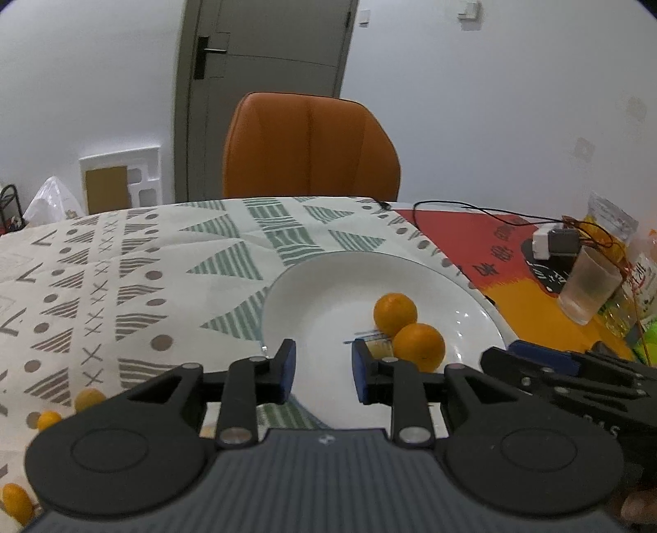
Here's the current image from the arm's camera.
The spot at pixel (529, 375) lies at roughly 12.6 cm from the camera.
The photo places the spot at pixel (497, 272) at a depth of 41.7 cm.
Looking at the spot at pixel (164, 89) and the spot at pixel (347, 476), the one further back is the spot at pixel (164, 89).
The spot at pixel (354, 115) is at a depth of 72.0 cm.
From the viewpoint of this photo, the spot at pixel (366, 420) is 18.8 cm away.
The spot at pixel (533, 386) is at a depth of 12.1 cm.
